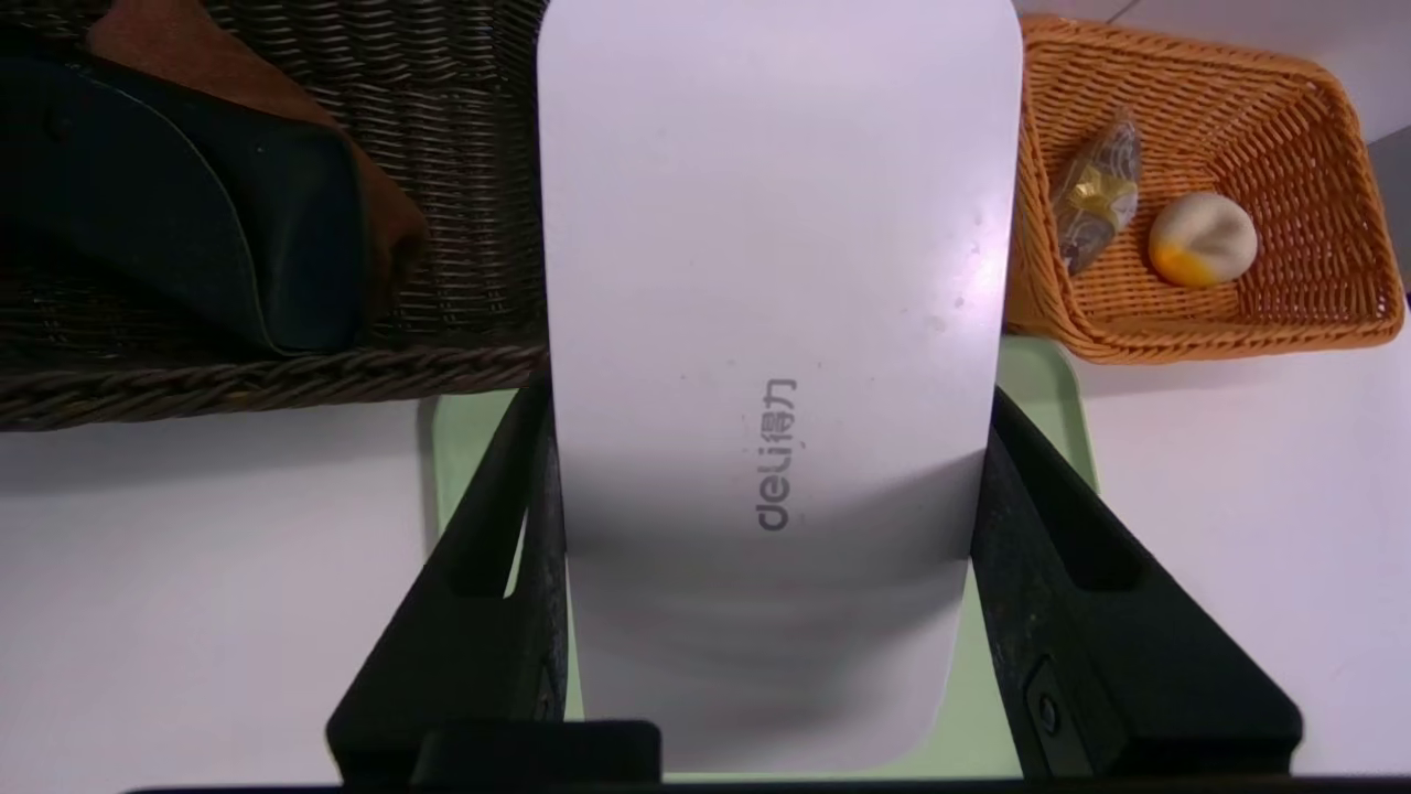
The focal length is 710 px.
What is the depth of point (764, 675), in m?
0.12
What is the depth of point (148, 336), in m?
0.29
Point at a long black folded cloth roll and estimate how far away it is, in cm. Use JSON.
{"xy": [165, 208], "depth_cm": 21.0}
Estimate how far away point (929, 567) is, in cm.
11.5
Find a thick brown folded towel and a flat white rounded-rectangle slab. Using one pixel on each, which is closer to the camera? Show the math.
Thick brown folded towel: at (221, 67), depth ≈ 25.2 cm
Flat white rounded-rectangle slab: at (773, 275), depth ≈ 9.8 cm
Compare the depths: 9.8 < 25.2
Closer: flat white rounded-rectangle slab
